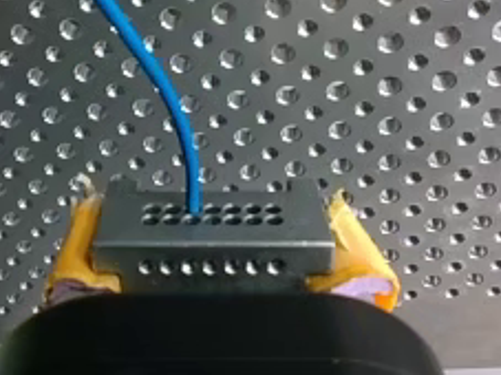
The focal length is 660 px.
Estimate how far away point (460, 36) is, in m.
0.246
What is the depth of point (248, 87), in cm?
26.8
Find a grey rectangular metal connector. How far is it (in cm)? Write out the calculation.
Pixel: (246, 248)
Endpoints: (96, 237), (332, 237)
Apparent size = 332 - 96 = 236 px
True size: about 4.0 cm
Distance from the camera = focal length * true size / apparent size = 660 * 4.0 / 236 = 11.2 cm
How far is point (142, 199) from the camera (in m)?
0.125
